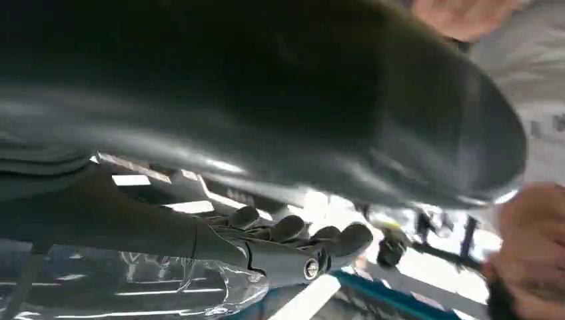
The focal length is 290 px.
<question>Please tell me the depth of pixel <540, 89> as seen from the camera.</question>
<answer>Approximately 0.555 meters.</answer>
